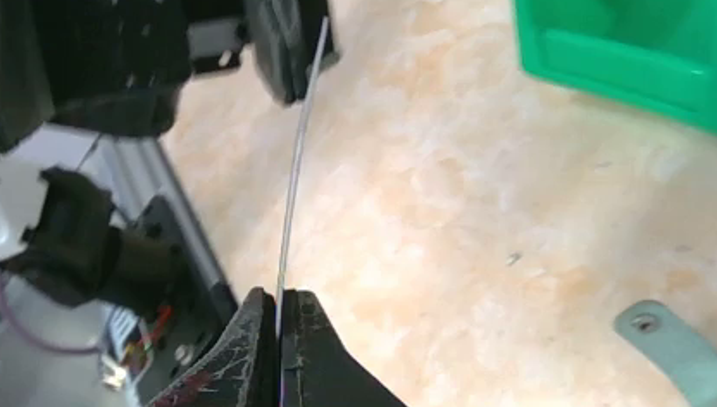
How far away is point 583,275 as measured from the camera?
1.185ft

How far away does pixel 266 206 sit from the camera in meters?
0.57

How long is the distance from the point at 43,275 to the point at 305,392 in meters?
0.48

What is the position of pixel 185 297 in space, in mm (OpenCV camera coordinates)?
(-137, 74, 579)

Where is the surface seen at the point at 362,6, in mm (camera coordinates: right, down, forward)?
(2, -152, 576)

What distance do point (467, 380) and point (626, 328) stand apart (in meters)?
0.09

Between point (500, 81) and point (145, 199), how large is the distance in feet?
1.31

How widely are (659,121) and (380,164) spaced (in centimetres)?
18.3

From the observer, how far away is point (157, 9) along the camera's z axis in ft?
0.64

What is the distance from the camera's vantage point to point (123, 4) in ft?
0.63

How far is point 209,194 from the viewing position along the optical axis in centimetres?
63.6

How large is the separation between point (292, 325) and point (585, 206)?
0.925 feet

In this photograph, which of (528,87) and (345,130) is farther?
(345,130)

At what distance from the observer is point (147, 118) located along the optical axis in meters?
0.33

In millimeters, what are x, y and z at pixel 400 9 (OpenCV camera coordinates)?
(29, -140, 542)

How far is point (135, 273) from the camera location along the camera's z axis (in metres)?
0.57

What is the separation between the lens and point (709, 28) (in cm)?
36.1

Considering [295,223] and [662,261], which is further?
[295,223]

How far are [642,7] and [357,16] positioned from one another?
240 millimetres

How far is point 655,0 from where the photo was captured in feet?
1.27

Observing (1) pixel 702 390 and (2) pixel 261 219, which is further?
(2) pixel 261 219

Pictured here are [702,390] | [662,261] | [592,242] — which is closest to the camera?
[702,390]

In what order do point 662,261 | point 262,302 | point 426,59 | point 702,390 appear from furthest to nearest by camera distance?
point 426,59
point 662,261
point 702,390
point 262,302
